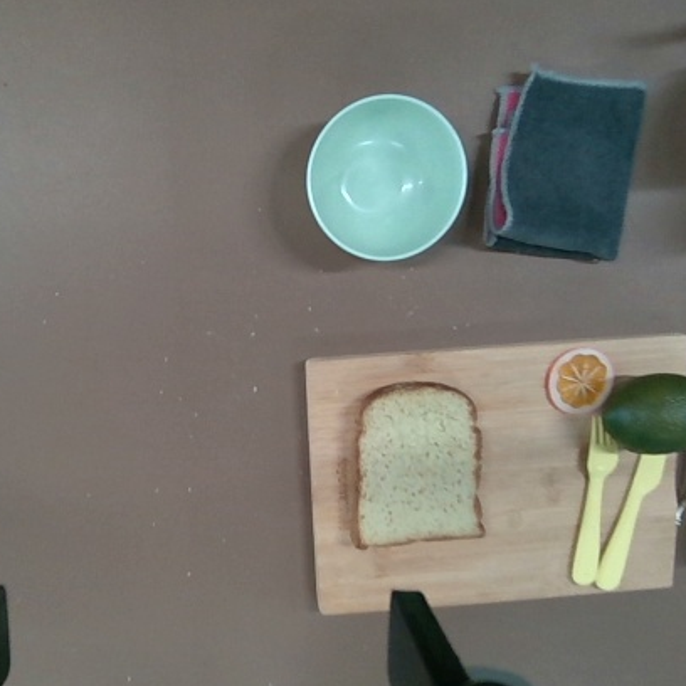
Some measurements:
Would a 80 cm advance of the TCP along its approach vector fall short of the green bowl seen at [387, 165]? (yes/no)
Answer: no
Right or left: which way to slide the gripper toward the green bowl seen at [387, 165]? Reply in plain English.
Answer: Right, judging by the image.
